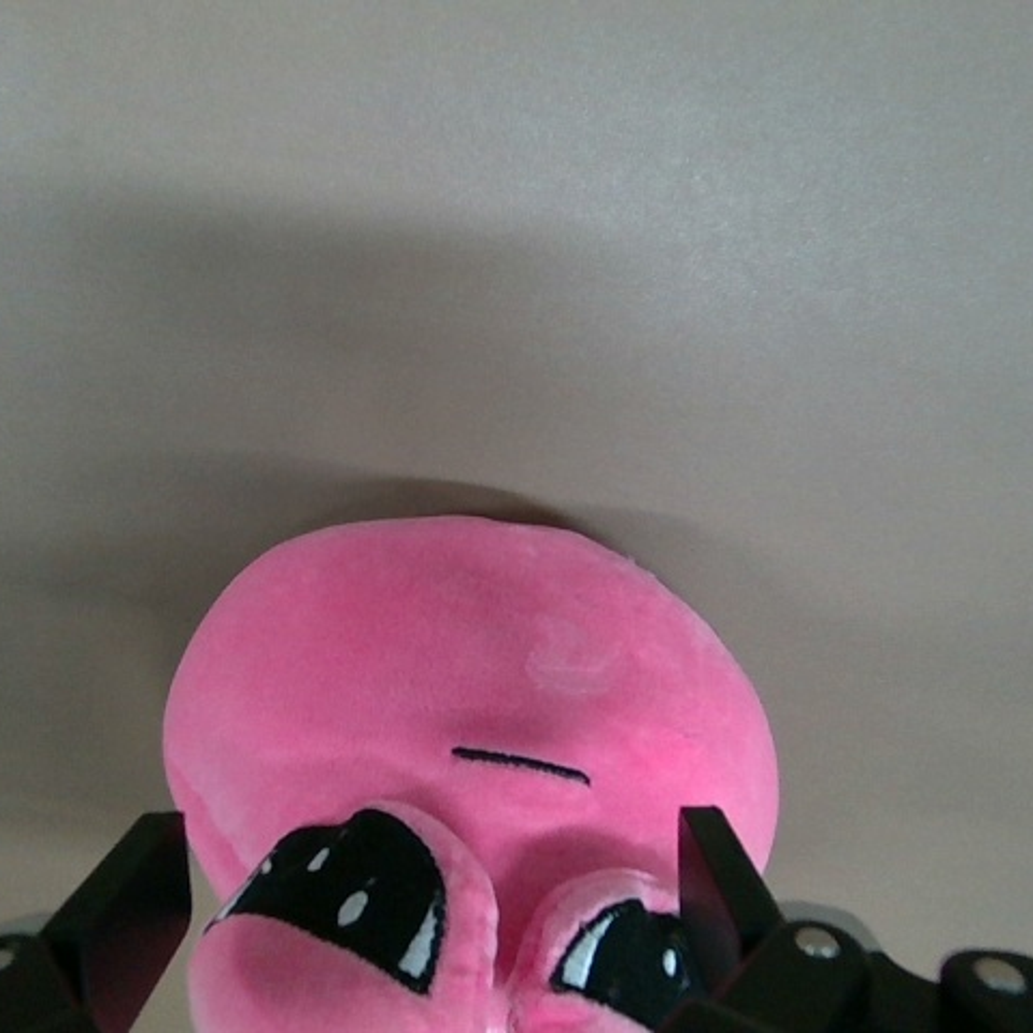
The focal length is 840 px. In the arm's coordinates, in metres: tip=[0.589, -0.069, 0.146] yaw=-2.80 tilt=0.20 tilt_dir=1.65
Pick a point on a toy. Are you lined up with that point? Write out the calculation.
Toy: pixel (444, 726)
Going straight down, the gripper lands at: (446, 744)
Gap right in the image ≈ -0.001 m
Gap up in the image ≈ 0.003 m
Image right, in the arm's axes = (cos(yaw), sin(yaw)) = (cos(-2.80), sin(-2.80)) = (-0.942, -0.335)
Image up, in the arm's axes = (-sin(yaw), cos(yaw)) = (0.335, -0.942)
Move = gap right × image right + gap up × image up = -0.001 × (-0.942, -0.335) + 0.003 × (0.335, -0.942) = (0.002, -0.002) m
Target = tip + move = (0.589, -0.069) + (0.002, -0.002) = (0.591, -0.071) m
Length of the move = √(0.002² + (-0.002)²) = 0.003 m
Lined up (within 0.02 m)? 0.003 < 0.02, so yes
